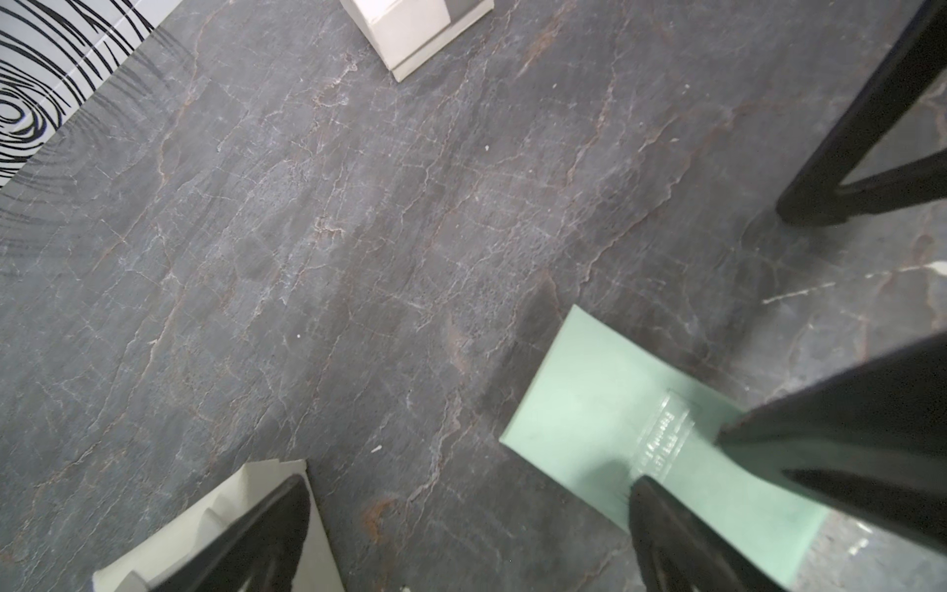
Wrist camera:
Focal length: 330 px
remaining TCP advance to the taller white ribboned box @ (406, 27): 16 centimeters
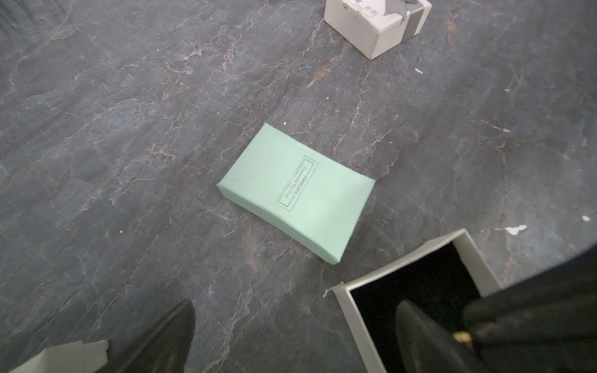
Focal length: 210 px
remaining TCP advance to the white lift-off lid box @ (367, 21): 18 centimeters
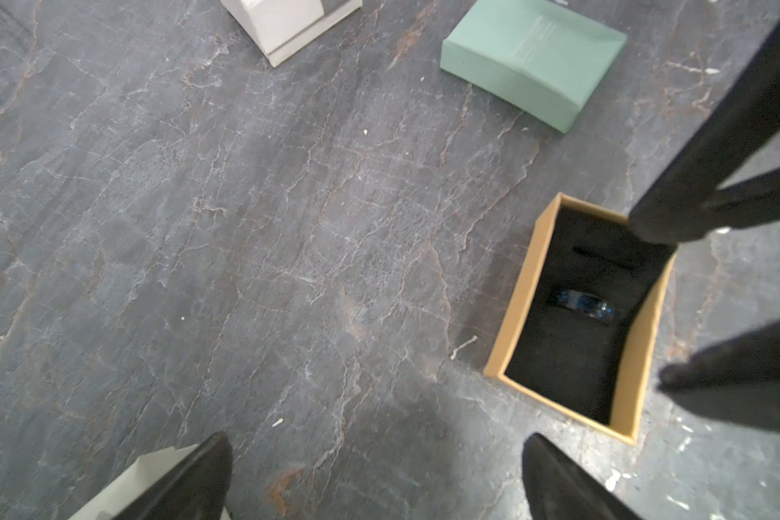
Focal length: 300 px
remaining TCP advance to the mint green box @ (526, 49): 13 centimeters
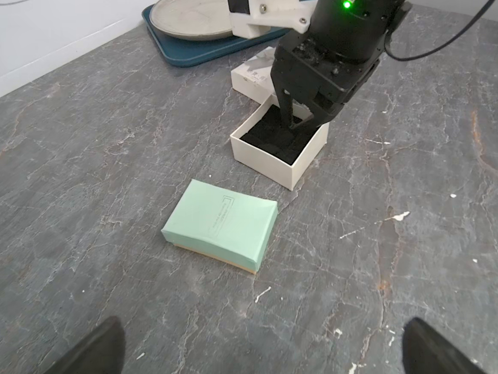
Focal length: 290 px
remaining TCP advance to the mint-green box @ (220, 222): 12 centimeters
